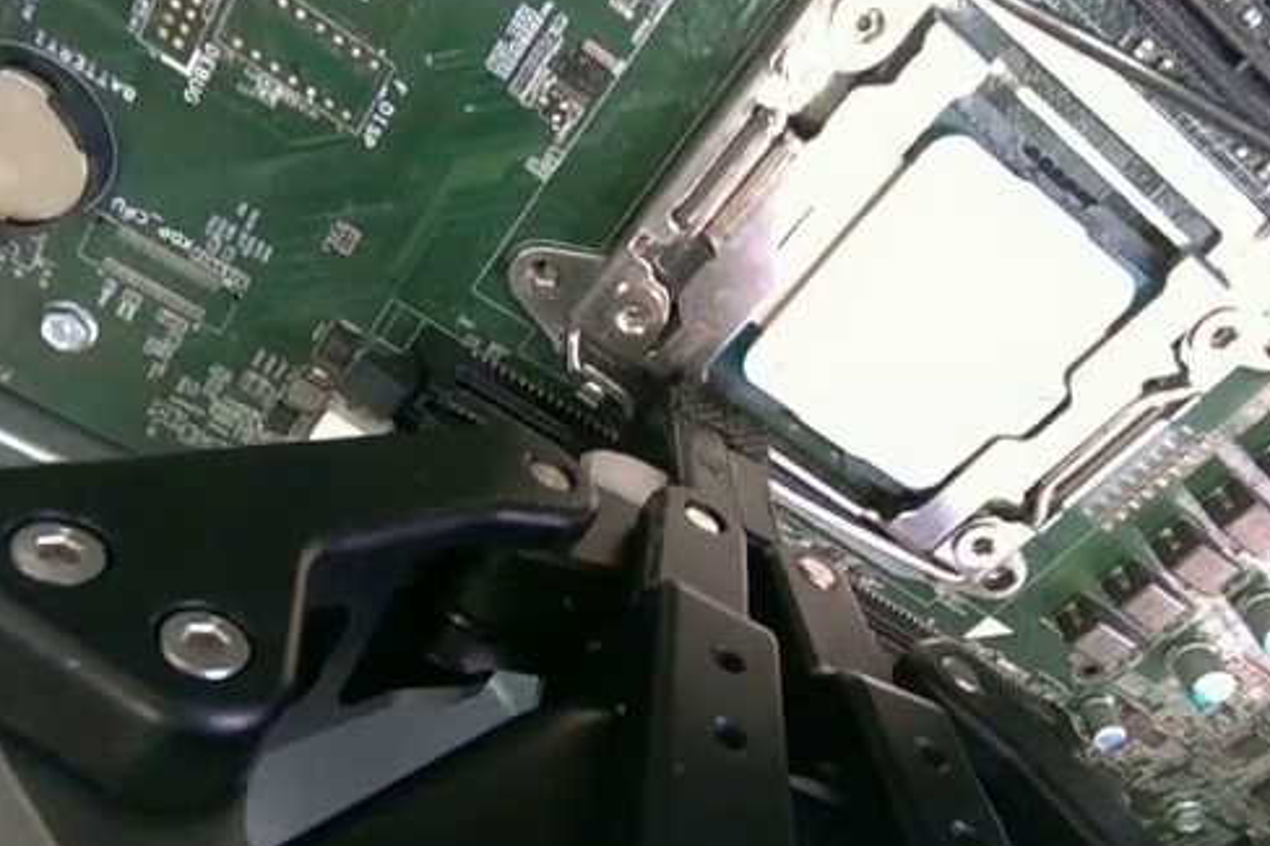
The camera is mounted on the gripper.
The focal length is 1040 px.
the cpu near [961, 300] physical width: 44 mm
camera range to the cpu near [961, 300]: 141 mm
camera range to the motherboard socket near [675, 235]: 139 mm
